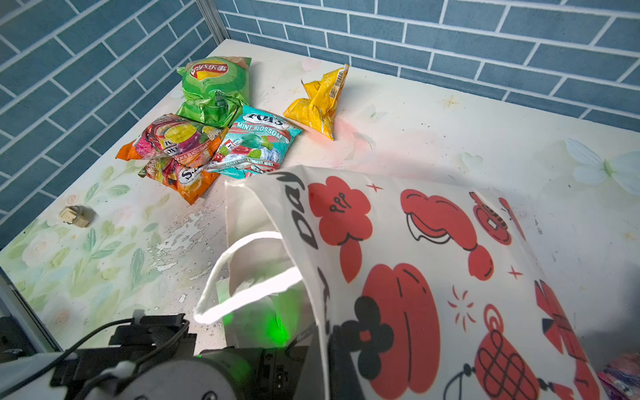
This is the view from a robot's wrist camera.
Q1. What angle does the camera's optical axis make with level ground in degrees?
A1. 59

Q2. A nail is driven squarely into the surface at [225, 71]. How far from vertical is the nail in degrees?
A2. 22

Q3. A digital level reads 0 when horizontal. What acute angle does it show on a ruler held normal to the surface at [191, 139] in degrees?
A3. 53

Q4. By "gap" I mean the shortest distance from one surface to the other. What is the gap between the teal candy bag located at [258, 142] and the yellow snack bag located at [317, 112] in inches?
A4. 0.5

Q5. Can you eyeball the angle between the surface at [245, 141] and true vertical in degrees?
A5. 82

